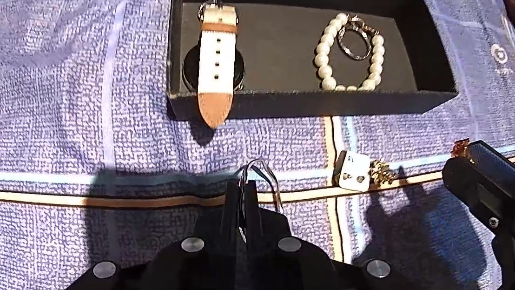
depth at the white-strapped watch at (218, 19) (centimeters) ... 13.4
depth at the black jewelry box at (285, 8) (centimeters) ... 21.3
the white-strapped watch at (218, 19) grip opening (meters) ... 0.016
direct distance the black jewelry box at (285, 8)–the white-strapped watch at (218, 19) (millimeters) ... 99
